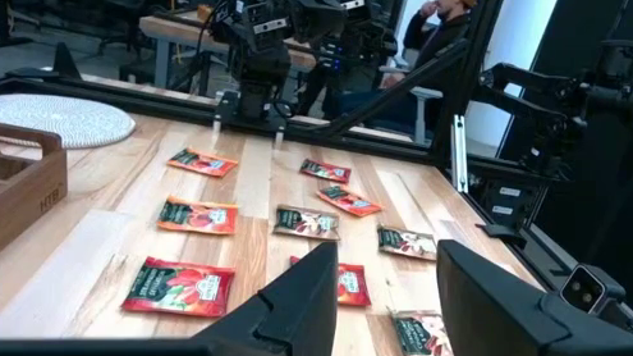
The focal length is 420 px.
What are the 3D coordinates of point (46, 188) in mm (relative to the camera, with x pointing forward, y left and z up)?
(405, 249, -10)

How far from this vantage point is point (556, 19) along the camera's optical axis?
7.242 feet

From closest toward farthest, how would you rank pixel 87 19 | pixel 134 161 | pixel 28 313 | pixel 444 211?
pixel 28 313
pixel 134 161
pixel 444 211
pixel 87 19

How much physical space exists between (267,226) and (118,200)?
0.159m

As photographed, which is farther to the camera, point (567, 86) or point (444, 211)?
point (567, 86)

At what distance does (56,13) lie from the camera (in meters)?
3.998

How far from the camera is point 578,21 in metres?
2.065

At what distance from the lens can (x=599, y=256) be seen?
6.253 feet

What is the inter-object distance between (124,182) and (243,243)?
173mm

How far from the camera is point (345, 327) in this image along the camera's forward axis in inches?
13.41

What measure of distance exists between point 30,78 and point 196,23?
1.400m

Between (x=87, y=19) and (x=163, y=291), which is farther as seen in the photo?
(x=87, y=19)

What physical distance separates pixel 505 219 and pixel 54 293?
0.802 metres

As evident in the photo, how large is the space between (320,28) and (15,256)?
0.396 meters

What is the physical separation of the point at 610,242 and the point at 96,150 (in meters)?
2.156

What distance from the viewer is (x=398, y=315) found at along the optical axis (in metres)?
0.362

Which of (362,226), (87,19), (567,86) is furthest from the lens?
(87,19)

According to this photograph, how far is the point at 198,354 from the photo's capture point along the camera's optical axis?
36 mm

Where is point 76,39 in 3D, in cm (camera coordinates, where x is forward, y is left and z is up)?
(395.3, 215.4, 124.9)

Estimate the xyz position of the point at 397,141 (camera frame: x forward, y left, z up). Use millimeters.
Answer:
(822, -163, 73)

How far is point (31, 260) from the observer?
13.69 inches

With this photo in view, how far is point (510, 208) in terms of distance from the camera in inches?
33.25

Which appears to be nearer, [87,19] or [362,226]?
[362,226]
